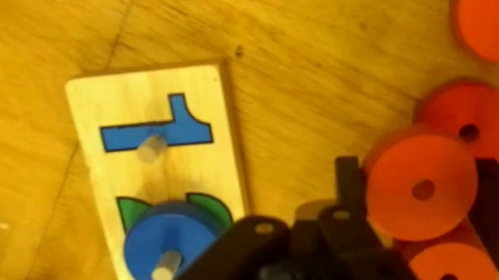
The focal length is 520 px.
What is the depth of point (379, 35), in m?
0.18
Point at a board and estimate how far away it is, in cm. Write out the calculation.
Pixel: (167, 101)
Endpoints: (95, 200), (240, 162)
Size in the image = √((240 − 95)² + (200 − 162)²) = 150 px
Real size ≈ 5.6 cm
Depth = focal length × real size / size in the image = 520 × 5.6 / 150 = 19.4 cm
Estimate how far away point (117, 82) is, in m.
0.17
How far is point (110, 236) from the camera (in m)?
0.19
